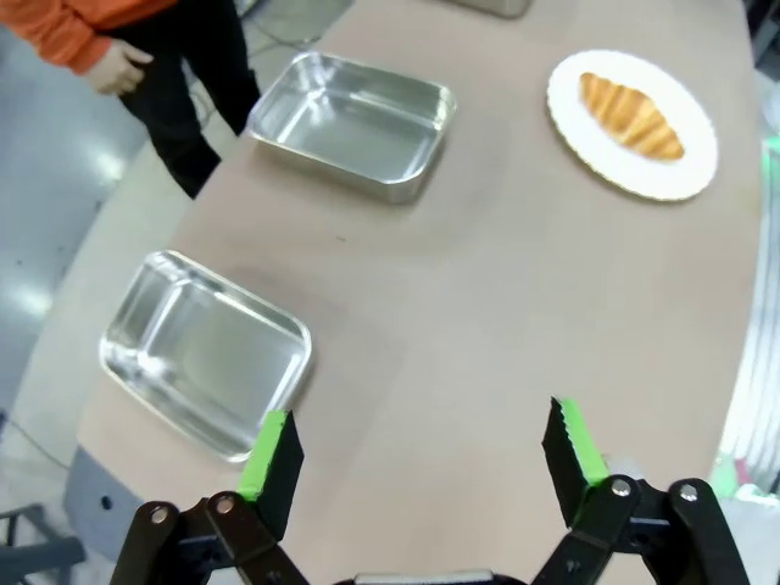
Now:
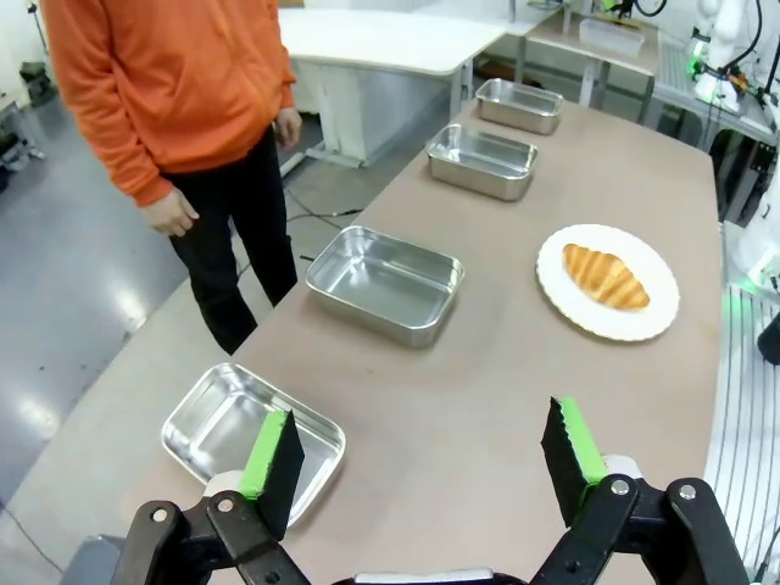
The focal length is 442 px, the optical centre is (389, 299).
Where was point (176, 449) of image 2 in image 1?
[121, 369]
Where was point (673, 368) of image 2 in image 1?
[709, 239]
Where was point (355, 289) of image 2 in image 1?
[317, 130]
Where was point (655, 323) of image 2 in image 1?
[690, 181]
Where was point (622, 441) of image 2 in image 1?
[650, 328]
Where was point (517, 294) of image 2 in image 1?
[523, 131]
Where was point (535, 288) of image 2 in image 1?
[546, 123]
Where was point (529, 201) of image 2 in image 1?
[534, 18]
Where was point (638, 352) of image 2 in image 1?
[669, 214]
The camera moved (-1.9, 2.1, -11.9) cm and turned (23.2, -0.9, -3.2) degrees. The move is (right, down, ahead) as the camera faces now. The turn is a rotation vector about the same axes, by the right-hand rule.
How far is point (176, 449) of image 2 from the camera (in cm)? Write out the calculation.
In image 1: (121, 369)
Lens distortion: too large to triangulate
Estimated depth ≈ 42.9 cm
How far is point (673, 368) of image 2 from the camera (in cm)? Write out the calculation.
In image 1: (709, 239)
Lens distortion: too large to triangulate
Estimated depth ≈ 50.2 cm
